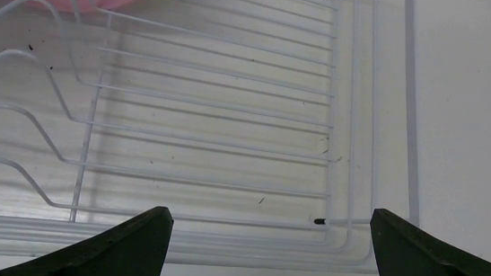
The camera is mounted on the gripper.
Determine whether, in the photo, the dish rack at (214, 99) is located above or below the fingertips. above
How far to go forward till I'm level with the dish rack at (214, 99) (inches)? 6.5 inches
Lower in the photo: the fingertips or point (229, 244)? point (229, 244)
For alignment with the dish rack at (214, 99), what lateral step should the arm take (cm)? left: 5.6 centimetres
